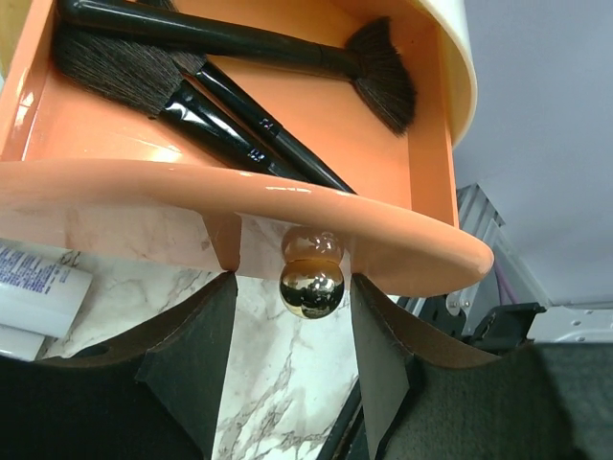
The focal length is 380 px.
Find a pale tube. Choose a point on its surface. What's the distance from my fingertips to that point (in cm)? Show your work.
Where the fingertips would meet: at (292, 282), depth ≈ 14.9 cm
Pale tube: at (35, 292), depth ≈ 21.9 cm
Ahead = object depth − fingertip depth = 21.9 − 14.9 = 7.0 cm
Right of the fingertips ≈ -15.5 cm
Down from the fingertips ≈ 1.5 cm
Straight-line distance = √(ahead² + right² + down²) = √(7.0² + (-15.5)² + 1.5²) = 17.1 cm
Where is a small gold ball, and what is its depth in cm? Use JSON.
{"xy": [311, 288], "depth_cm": 12.0}
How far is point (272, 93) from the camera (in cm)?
18.2
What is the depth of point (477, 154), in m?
0.567
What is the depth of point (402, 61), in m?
0.222
